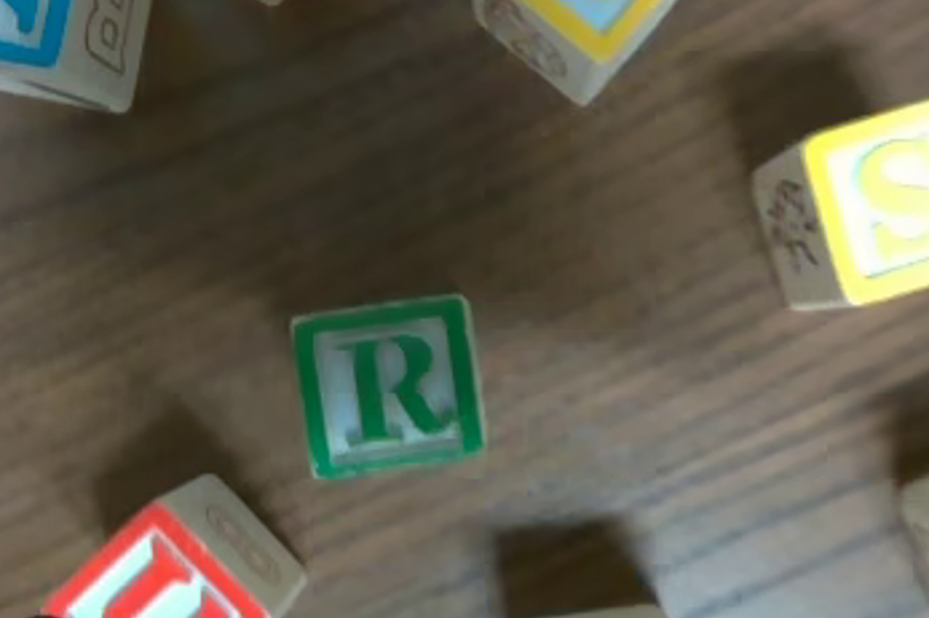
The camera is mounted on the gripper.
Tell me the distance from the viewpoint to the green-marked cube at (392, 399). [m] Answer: around 0.148 meters
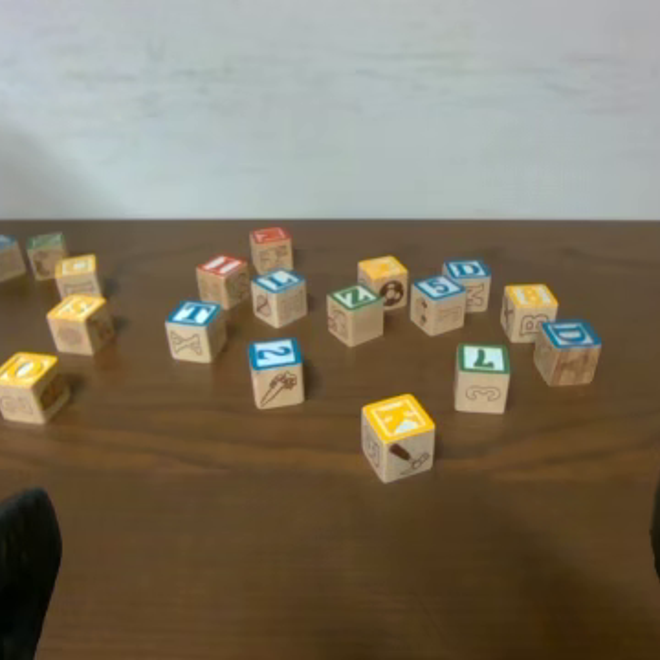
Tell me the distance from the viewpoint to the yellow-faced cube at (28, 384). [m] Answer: around 0.340 meters
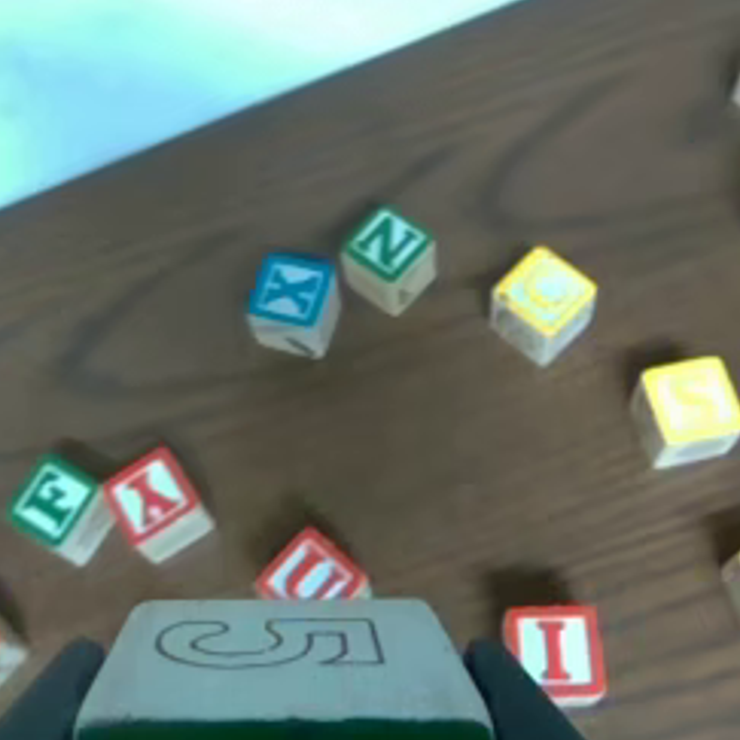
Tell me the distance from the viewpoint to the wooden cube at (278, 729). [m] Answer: around 0.069 meters
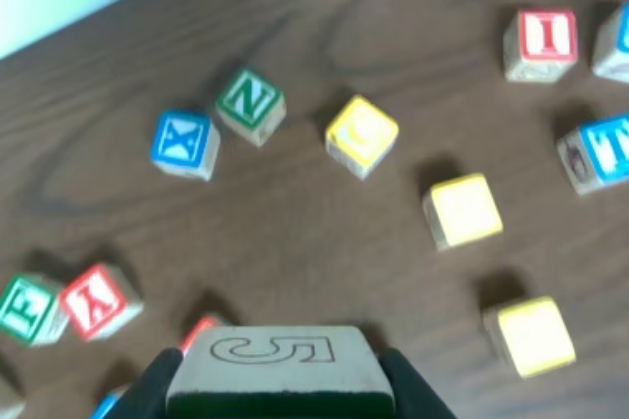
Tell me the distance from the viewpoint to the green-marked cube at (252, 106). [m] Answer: around 0.307 meters
